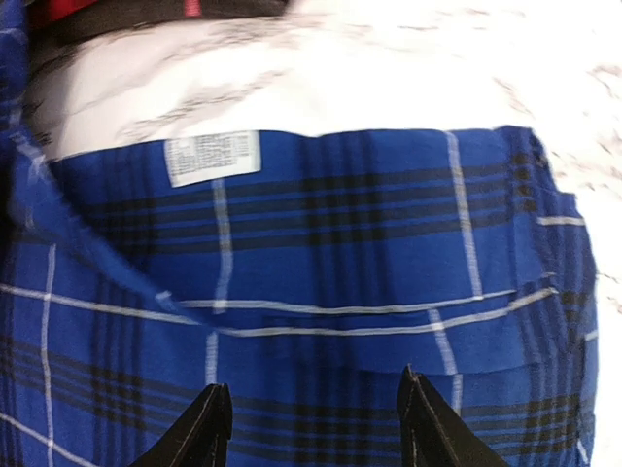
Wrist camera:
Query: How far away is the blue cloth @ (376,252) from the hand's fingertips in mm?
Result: Measured at the fingertips, my distance to the blue cloth @ (376,252) is 87 millimeters.
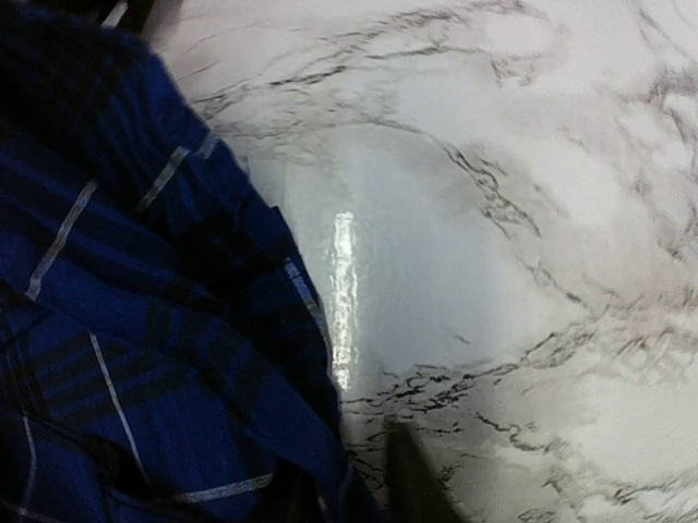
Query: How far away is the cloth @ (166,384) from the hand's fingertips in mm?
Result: Measured at the fingertips, my distance to the cloth @ (166,384) is 59 millimeters.
